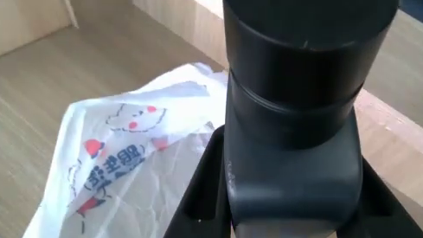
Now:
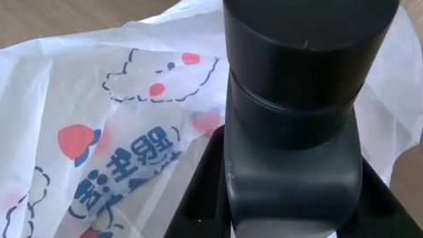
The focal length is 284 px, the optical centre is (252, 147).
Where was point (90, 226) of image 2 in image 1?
[93, 195]
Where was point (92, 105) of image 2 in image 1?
[102, 130]
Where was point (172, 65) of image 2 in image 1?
[141, 112]
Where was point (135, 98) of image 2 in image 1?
[121, 129]
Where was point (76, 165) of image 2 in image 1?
[92, 158]
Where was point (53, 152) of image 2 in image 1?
[84, 150]
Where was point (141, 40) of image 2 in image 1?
[128, 100]
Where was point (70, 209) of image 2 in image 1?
[84, 184]
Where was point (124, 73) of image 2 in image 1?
[117, 115]
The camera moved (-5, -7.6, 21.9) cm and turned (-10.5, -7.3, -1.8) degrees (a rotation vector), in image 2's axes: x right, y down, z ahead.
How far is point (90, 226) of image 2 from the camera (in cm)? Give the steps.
Match in image 1: (93, 195)
Lens distortion: small
Corrected for the turn = (93, 195) rotated by (10.5, 7.3, 1.8) degrees = (139, 137)
Disparity in y = 137 − 226 = -89 px
Pixels from centre = 137 − 147 = -10 px
Depth = (focal length × move down − pixels from centre × move ahead) ÷ disparity = (284 × (-7.6) − (-10) × 21.9) ÷ (-89) = (-2158.4 − (-219)) ÷ (-89) = -1939.4 ÷ (-89) = 21.8 cm
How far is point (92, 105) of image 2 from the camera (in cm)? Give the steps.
Match in image 1: (102, 130)
Lens distortion: small
Corrected for the turn = (102, 130) rotated by (10.5, 7.3, 1.8) degrees = (144, 75)
Disparity in x = 144 − 92 = 52 px
Pixels from centre = 144 − 252 = -108 px
Depth = (focal length × move right − pixels from centre × move ahead) ÷ disparity = (284 × (-5) − (-108) × 21.9) ÷ 52 = (-1420 − (-2365.2)) ÷ 52 = 945.2 ÷ 52 = 18.2 cm
